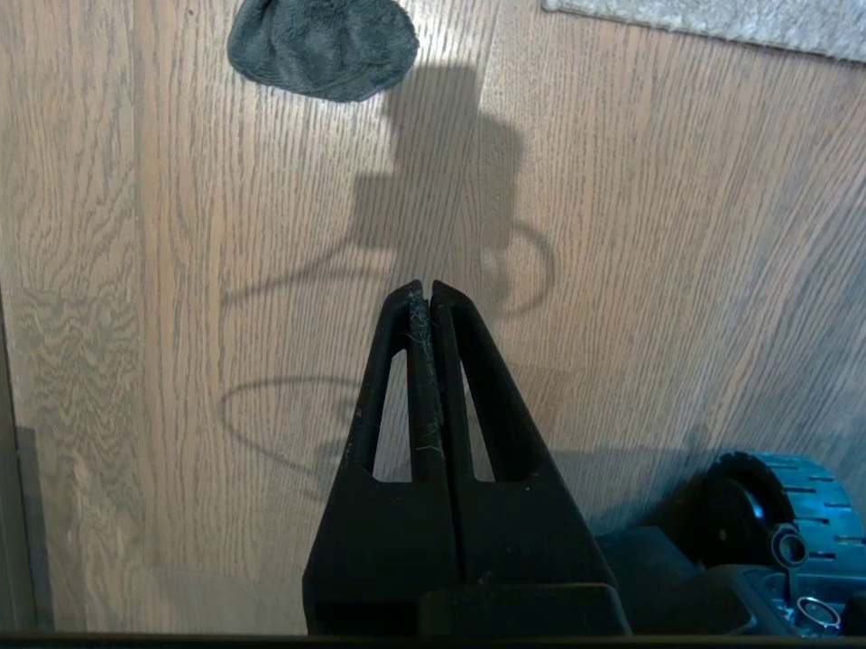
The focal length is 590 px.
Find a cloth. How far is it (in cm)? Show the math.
Location: (321, 46)
Opposite edges: (226, 51), (418, 51)
Size in pixels = 418 - 226 = 192 px
Actual size ≈ 13.2 cm
Depth = focal length · actual size / size in pixels = 590 · 13.2 / 192 = 40.6 cm
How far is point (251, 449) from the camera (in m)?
0.567
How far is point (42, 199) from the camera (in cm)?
47.4
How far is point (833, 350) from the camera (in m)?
0.506
